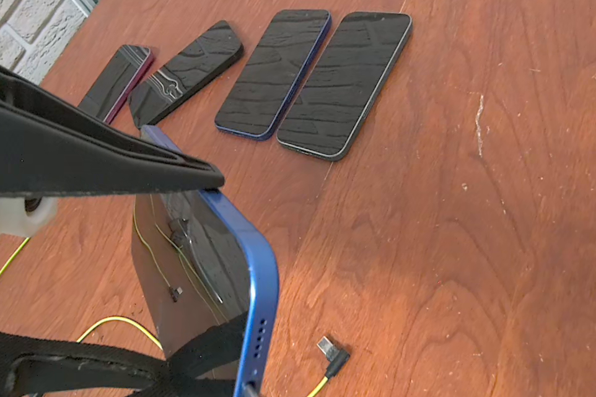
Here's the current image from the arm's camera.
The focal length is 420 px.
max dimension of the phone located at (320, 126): 14.9 centimetres
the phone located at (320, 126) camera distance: 35.4 centimetres
